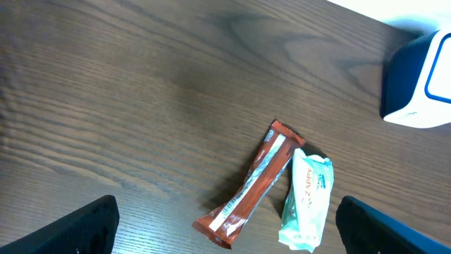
Q: A person stands in front of the camera, facing it. Which of their hands, right or left, is farther from the packet at (306, 208)?
A: Right
Q: Does the right side of the frame lie nearer to the packet at (306, 208) than the left side does?
A: Yes
